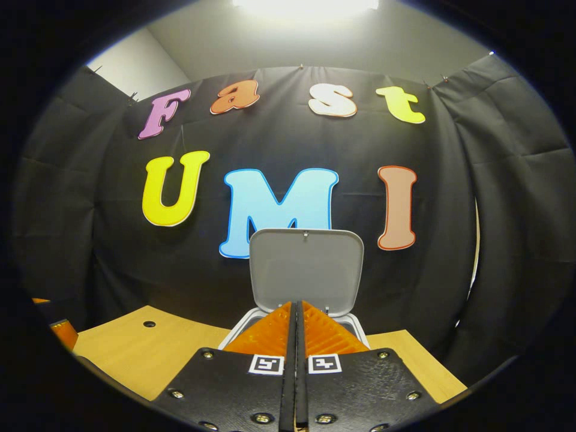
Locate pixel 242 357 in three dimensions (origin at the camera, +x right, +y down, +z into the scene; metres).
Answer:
(-0.021, 0.069, 0.059)

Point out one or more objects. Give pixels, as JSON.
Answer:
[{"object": "tabletop", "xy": [150, 359]}]

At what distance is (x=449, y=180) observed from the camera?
49.9cm

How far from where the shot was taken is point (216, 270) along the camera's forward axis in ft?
1.832

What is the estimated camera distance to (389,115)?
55.6 cm

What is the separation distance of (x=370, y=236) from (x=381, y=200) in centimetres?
13.1

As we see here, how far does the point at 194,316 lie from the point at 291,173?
0.707m

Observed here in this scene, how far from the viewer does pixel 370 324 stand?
1.740 ft

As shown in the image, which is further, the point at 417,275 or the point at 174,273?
the point at 174,273

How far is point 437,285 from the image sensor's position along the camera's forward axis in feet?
1.595

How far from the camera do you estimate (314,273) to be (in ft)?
0.986

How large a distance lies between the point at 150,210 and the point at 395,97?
3.647ft

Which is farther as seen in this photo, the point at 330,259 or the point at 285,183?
the point at 285,183

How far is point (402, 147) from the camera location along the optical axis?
0.535 m

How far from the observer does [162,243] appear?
581mm

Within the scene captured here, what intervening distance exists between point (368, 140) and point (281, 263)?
0.523 metres

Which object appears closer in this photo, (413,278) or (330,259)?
(330,259)

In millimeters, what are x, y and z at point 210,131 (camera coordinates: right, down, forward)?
(-294, -359, 609)
